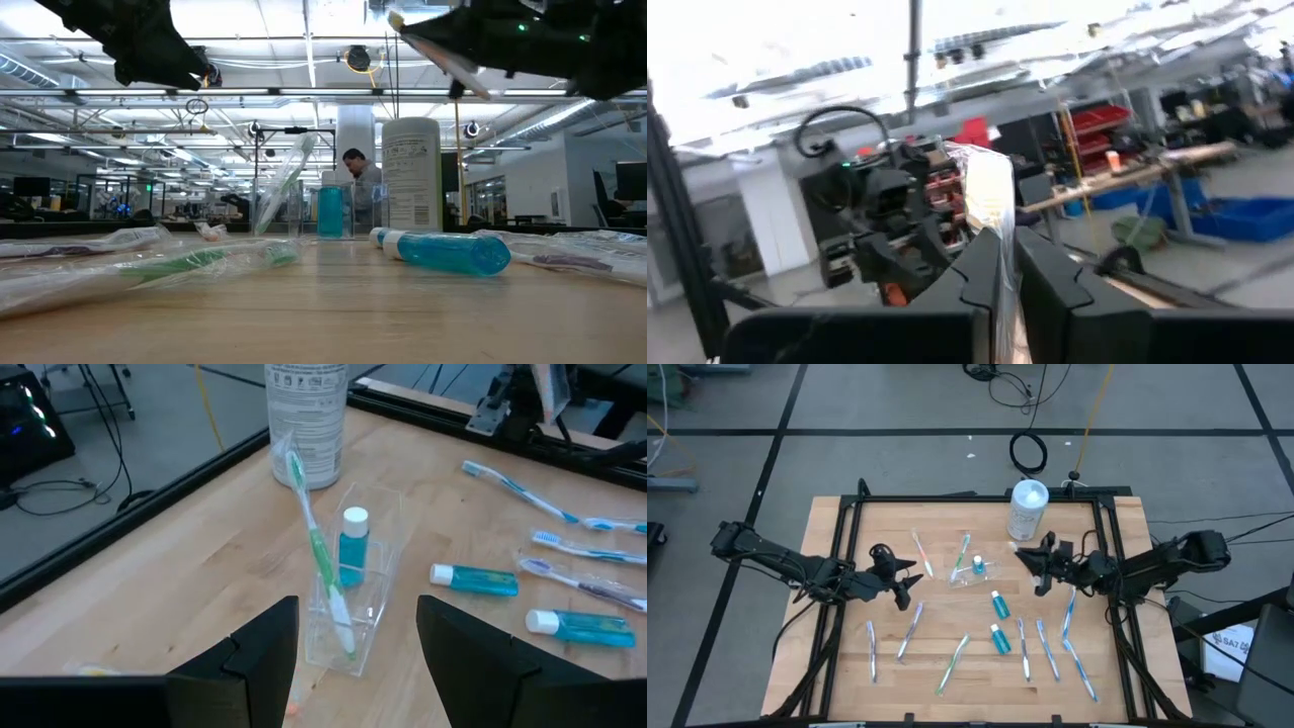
The camera sees the blue toothpaste tube located at (353, 546) at a depth of 314 millimetres.
Measured sideways from the fingers, the position of the green toothbrush located at (322, 561) is 13 millimetres left.
The approach depth from the fingertips to the green toothbrush located at (322, 561) is about 154 millimetres.
